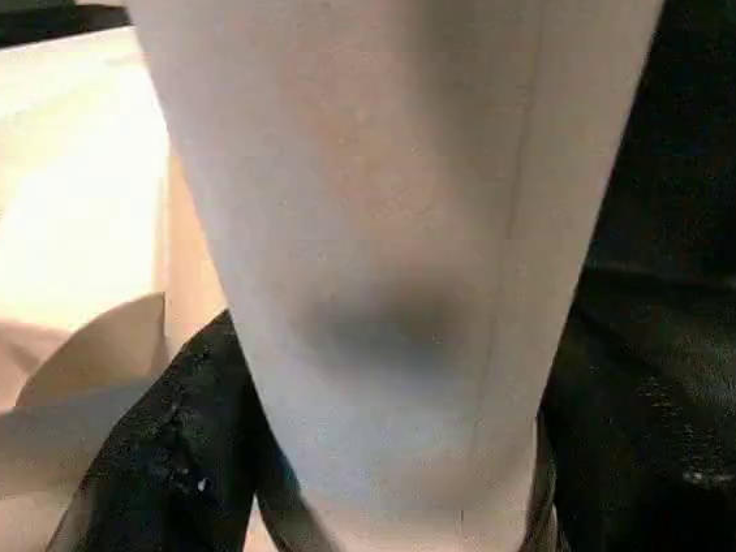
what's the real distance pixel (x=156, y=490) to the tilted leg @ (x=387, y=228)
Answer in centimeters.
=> 4.6cm.
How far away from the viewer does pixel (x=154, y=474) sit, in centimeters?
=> 6.7cm.
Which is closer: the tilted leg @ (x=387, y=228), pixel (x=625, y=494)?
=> The tilted leg @ (x=387, y=228).
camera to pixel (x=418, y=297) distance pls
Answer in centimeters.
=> 5.4cm.
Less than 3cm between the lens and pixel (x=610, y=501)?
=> Nope.
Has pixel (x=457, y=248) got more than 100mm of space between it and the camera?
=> Nope.
